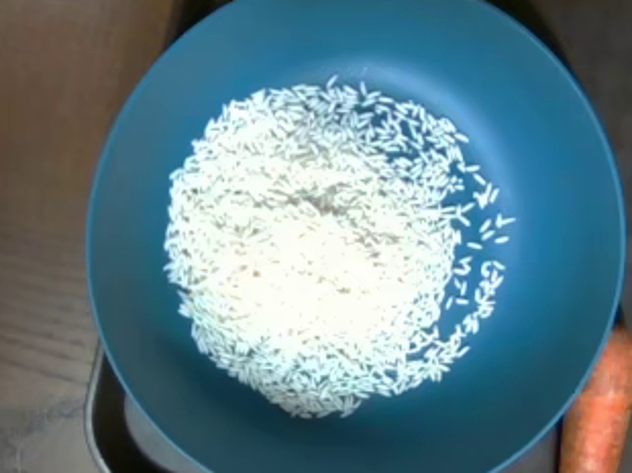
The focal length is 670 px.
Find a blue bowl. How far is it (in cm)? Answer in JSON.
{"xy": [388, 29], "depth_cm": 25.7}
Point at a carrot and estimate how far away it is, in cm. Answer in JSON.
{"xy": [596, 418], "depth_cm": 29.1}
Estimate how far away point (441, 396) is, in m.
0.301
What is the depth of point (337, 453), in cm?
29.2
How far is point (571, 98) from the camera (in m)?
0.248
